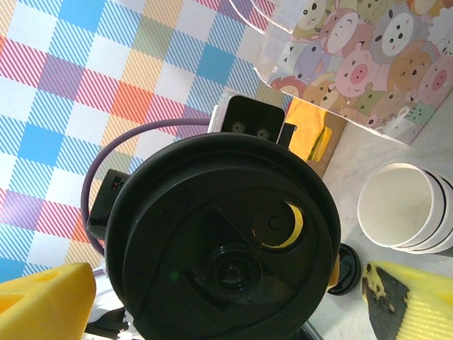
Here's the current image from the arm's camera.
Please determine whether the bag at (370,61) exceeds 30 inches in straight-line distance from the gripper's fingertips. Reply YES or NO.
=> NO.
Along the image's horizontal axis, which side of the jaws does the cup fall on?
=> Right.
In the frame, which way do you look from the bag at (370,61) to find the cup: down or up?
=> Down.
